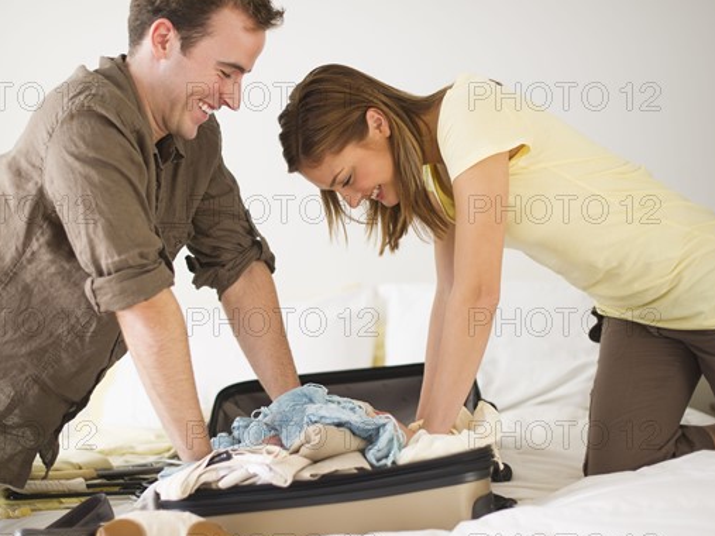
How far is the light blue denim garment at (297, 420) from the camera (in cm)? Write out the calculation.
Edge pixels: (213, 436), (399, 455)
Real span ≈ 29.4 cm
Span in pixels = √((399 - 213)² + (455 - 436)²) = 187 px
Focal length ≈ 1010 px
Distance from the camera = focal length × real span / span in pixels = 1010 × 29.4 / 187 = 158.8 cm
